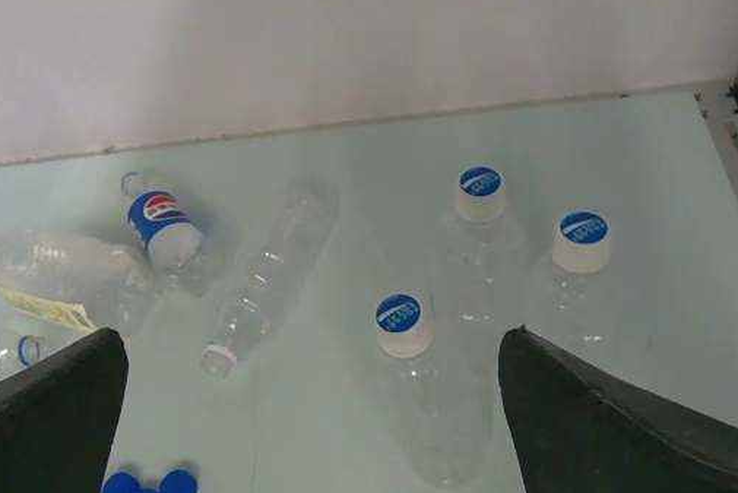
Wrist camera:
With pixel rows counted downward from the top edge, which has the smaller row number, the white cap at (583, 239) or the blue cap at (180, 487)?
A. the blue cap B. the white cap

B

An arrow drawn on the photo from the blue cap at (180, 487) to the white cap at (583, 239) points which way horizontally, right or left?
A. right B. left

A

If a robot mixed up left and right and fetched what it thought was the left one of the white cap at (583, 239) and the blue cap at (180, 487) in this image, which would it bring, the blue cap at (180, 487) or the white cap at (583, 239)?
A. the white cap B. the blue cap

A

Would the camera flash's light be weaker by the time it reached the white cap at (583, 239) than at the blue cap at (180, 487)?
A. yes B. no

B

